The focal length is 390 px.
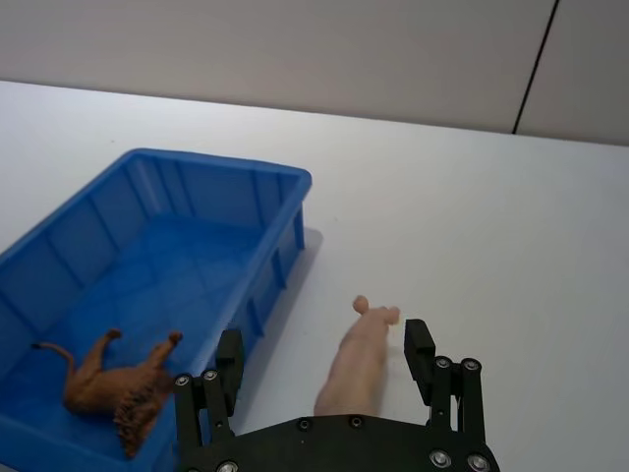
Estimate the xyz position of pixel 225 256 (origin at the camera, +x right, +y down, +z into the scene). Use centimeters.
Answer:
(-7.8, 1.8, 34.6)

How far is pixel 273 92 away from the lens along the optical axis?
0.56 m

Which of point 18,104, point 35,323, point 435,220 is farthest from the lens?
point 18,104

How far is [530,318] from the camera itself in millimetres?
287

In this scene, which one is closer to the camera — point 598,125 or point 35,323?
point 35,323

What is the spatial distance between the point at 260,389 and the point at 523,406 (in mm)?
168

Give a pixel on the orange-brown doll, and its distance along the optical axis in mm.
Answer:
(113, 379), 233 mm

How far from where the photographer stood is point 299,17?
1.571 feet

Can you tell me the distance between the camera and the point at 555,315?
0.944 feet

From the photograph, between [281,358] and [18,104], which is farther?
[18,104]

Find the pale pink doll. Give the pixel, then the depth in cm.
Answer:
(356, 364), 21.6 cm

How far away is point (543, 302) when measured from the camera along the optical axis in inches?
11.67

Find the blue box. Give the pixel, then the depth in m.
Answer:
[221,162], 0.334 m

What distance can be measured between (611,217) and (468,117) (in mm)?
207

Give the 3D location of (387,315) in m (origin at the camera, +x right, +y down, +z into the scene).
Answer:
(0.047, 0.050, 0.244)

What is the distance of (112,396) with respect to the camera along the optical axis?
0.23 metres

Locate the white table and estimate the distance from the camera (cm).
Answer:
(473, 197), 39.5 cm

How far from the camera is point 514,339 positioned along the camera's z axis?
27.5cm

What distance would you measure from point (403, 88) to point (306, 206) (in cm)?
22.5

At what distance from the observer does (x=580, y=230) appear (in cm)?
35.2

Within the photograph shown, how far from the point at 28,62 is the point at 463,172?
0.73m
